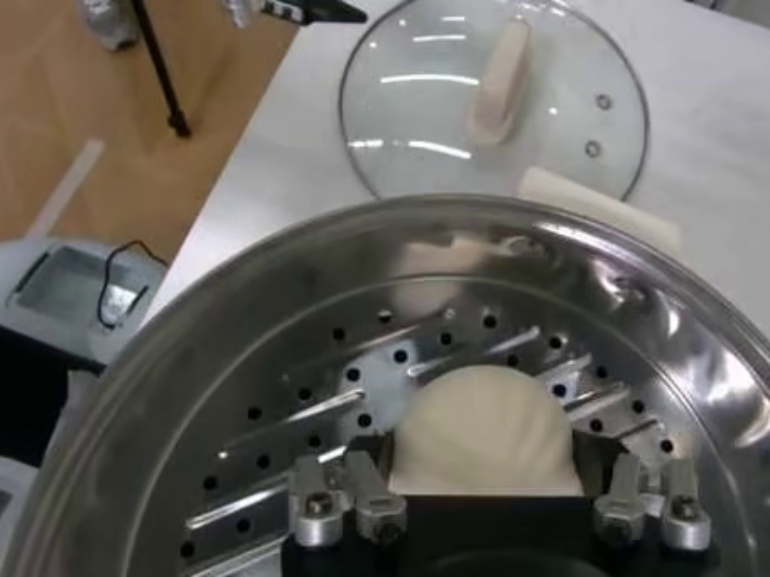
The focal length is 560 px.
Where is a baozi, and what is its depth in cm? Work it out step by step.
Location: (480, 434)
Endpoints: (395, 431), (571, 431)
Apparent span = 571 - 395 = 176 px
True span ≈ 7.5 cm
Distance = focal length · true span / apparent span = 560 · 7.5 / 176 = 23.9 cm
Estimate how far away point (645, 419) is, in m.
0.27
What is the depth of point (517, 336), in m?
0.28
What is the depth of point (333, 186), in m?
0.48
